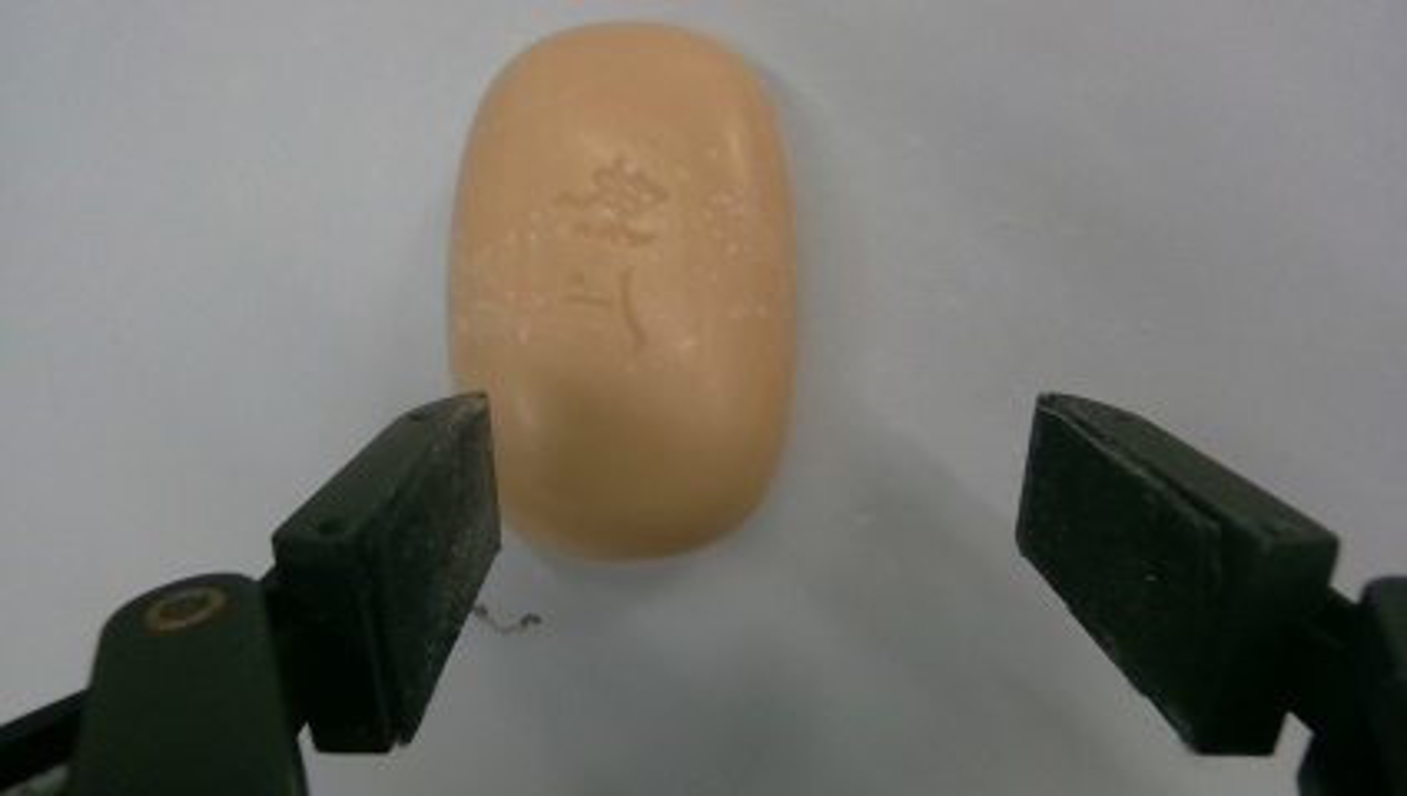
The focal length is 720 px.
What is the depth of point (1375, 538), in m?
0.122
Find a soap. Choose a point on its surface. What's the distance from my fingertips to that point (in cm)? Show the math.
Where the fingertips would meet: at (758, 453), depth ≈ 11.2 cm
Soap: at (622, 303), depth ≈ 10.6 cm
Forward = object depth - fingertip depth = 10.6 - 11.2 = -0.6 cm
Right of the fingertips ≈ -2.0 cm
Down from the fingertips ≈ -2.2 cm
Total distance = √(forward² + right² + down²) = √((-0.6)² + (-2.0)² + (-2.2)²) = 3.0 cm
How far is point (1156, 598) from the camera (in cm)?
7.2
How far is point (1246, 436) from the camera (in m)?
0.125
